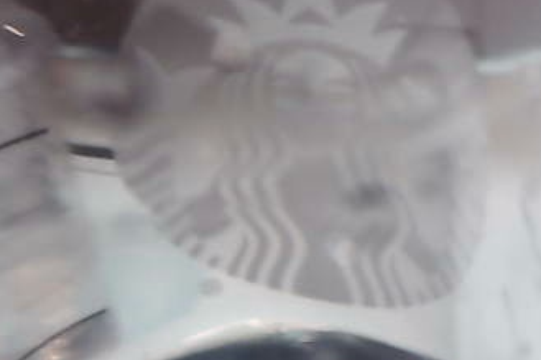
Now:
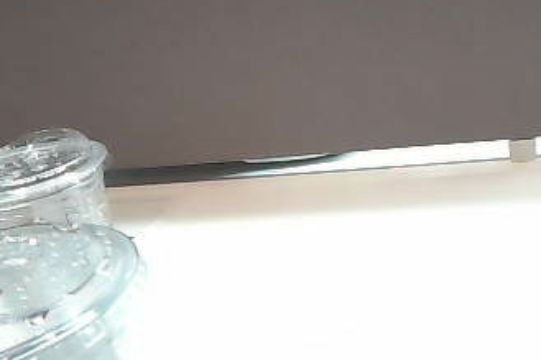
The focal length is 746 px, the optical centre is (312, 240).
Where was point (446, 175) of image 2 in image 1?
out of view
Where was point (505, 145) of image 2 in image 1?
out of view
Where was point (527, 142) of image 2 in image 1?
out of view
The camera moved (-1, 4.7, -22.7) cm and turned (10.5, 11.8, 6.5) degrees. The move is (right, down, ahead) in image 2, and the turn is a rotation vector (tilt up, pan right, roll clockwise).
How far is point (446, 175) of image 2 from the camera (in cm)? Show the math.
Same point in image 1: out of view, so can't triangulate
Estimated depth ≈ 64.3 cm
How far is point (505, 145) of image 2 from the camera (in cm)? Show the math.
Same point in image 1: out of view, so can't triangulate
Estimated depth ≈ 67.5 cm
